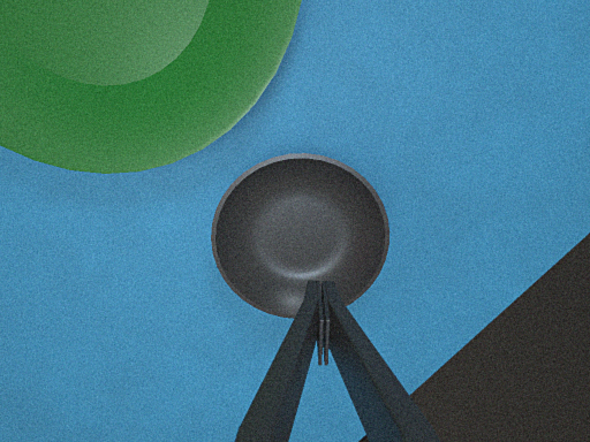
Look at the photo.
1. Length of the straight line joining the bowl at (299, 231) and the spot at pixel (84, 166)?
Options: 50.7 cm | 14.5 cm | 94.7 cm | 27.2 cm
14.5 cm
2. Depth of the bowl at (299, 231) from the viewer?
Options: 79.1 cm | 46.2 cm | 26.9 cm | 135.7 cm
26.9 cm
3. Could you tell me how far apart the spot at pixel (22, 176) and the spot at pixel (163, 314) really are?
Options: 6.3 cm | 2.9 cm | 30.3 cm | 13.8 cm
13.8 cm
